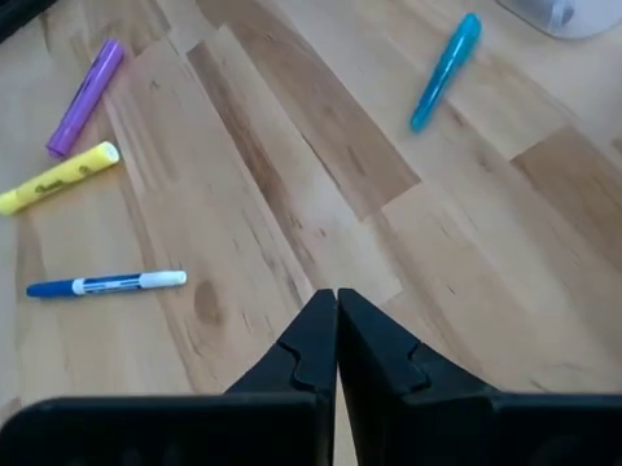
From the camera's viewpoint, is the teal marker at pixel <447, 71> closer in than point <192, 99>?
yep
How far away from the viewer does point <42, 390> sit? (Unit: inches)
11.1 inches
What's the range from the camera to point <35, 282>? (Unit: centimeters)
32.1 centimeters
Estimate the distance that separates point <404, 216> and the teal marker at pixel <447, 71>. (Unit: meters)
0.097 meters
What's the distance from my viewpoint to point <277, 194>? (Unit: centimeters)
27.9 centimeters
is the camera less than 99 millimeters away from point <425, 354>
yep
